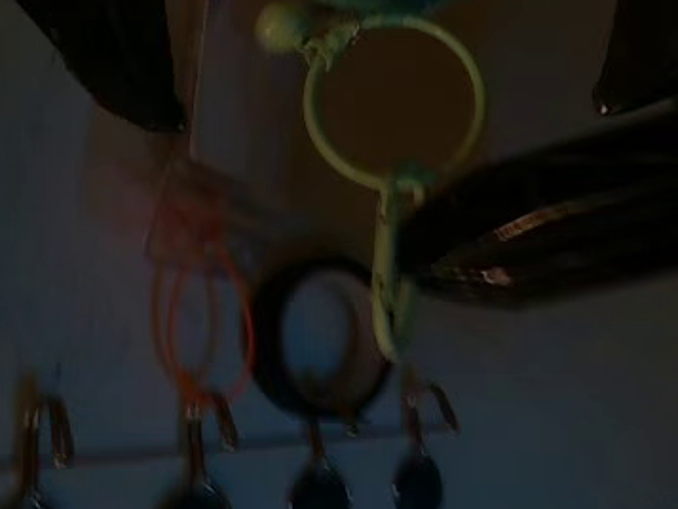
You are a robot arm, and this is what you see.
Next: the point at (18, 278) or the point at (397, 479), which is closer to the camera? -> The point at (18, 278)
Next: the point at (553, 276) or the point at (331, 337), which is closer to the camera? -> The point at (553, 276)
Next: the point at (397, 445) or the point at (578, 283), which is closer to the camera? -> The point at (578, 283)
The point at (397, 479) is how far from the point at (578, 283)? -> 10.1 centimeters
Now find how far the point at (553, 276) is from the point at (397, 445). -> 9.6 centimeters
